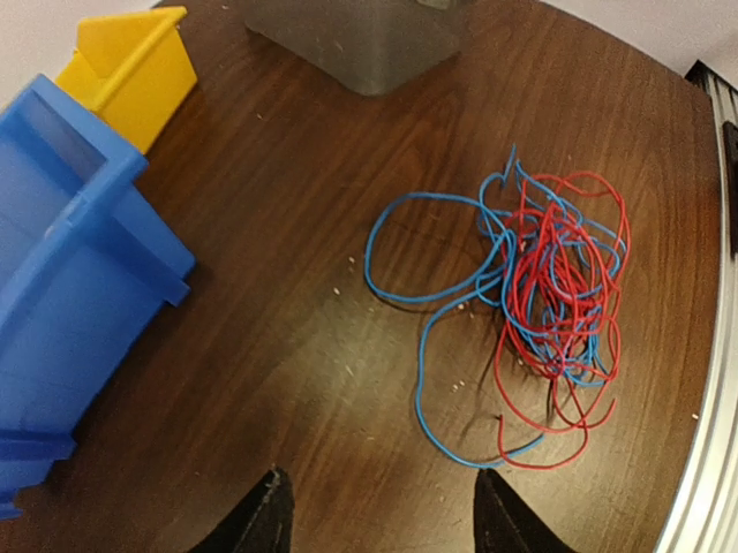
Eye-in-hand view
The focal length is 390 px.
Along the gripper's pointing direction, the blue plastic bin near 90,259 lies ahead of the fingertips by 75 millimeters.
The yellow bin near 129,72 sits 207 millimeters from the camera.
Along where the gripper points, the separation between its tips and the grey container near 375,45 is 219 millimeters.
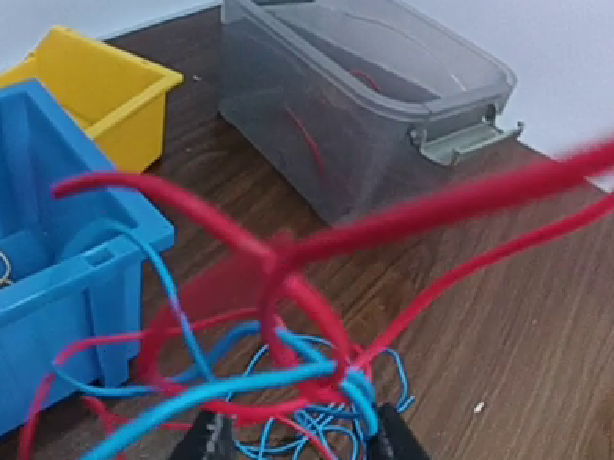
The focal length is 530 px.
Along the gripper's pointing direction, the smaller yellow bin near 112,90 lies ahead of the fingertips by 341 millimeters.
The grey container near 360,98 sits 320 millimeters from the camera.
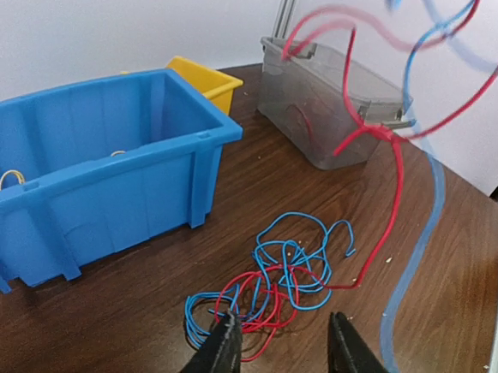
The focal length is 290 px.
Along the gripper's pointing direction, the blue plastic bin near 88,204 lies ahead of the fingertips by 92 millimeters.
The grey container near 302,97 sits 402 millimeters from the camera.
